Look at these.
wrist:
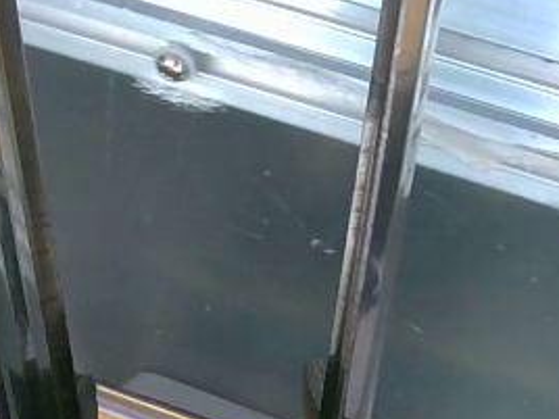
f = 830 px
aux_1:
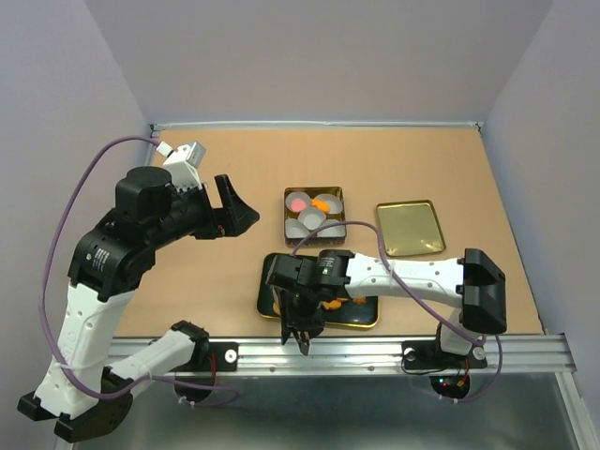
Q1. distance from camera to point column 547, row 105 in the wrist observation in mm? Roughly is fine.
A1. 220

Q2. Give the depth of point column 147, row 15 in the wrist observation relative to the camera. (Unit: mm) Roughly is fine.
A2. 238

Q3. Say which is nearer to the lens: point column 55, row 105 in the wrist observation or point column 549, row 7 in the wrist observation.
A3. point column 549, row 7 in the wrist observation

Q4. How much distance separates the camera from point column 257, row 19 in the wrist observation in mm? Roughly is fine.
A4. 228

